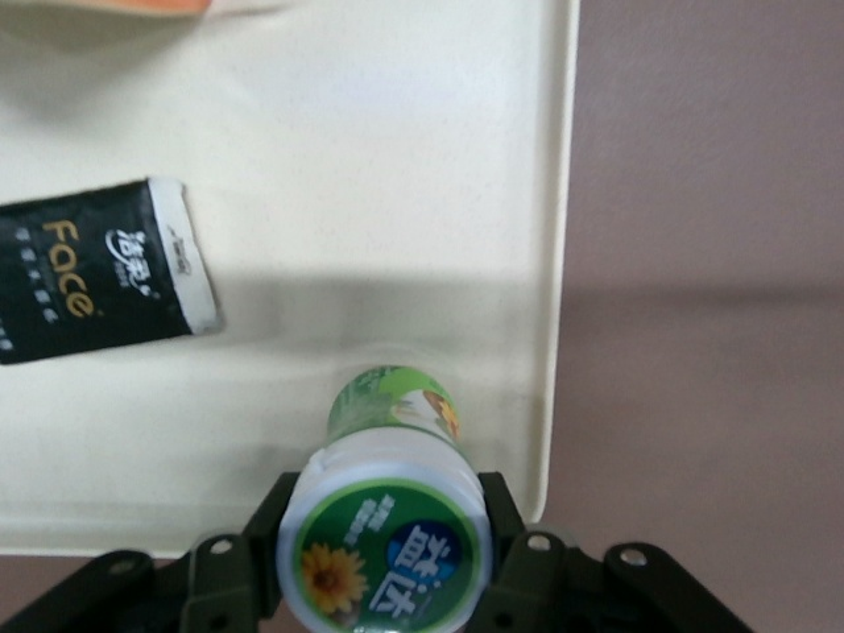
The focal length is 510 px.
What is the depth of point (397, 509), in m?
0.122
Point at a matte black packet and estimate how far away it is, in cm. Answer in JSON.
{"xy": [99, 288], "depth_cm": 17.0}
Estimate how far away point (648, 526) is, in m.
0.216
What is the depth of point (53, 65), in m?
0.178
